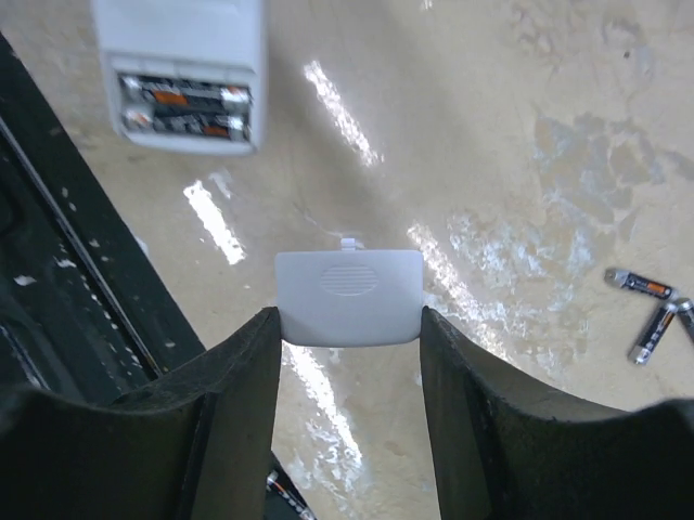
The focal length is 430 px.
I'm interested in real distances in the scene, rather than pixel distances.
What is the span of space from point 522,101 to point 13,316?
36.0 cm

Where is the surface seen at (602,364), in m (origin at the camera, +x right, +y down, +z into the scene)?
(0.159, 0.063, 0.273)

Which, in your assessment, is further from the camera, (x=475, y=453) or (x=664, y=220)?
(x=664, y=220)

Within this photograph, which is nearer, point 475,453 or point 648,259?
point 475,453

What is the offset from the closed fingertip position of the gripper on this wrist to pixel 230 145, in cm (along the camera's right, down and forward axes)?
(-4.4, -6.2, 0.6)

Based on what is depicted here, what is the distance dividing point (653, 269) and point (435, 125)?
0.556 feet

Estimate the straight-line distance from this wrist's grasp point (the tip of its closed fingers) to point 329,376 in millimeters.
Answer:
139

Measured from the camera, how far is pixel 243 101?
0.485 feet

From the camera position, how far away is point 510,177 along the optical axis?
276 millimetres

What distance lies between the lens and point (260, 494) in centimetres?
10.3

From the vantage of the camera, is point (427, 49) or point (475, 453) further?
point (427, 49)

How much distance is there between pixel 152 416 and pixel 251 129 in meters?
0.125

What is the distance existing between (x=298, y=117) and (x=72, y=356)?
0.216m

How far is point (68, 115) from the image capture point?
0.282 metres

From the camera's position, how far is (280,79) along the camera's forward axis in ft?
0.917

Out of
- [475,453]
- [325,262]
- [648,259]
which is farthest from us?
[648,259]

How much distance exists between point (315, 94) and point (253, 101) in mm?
142

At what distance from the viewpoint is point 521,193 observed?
0.904ft

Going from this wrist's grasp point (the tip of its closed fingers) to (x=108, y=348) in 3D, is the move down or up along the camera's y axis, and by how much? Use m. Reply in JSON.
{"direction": "down", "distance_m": 0.036}

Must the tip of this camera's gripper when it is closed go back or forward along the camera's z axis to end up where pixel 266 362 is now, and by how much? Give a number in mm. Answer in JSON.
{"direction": "back", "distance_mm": 40}

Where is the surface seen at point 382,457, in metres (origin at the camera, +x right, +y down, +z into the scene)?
(0.017, 0.124, 0.276)

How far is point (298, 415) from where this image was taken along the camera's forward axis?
27.7cm

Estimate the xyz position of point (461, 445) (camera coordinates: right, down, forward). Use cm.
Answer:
(2.1, 3.5, 8.4)

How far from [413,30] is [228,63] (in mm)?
183

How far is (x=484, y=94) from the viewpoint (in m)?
0.277

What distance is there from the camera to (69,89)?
0.924 feet

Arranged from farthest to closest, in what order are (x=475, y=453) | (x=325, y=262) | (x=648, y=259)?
(x=648, y=259)
(x=325, y=262)
(x=475, y=453)
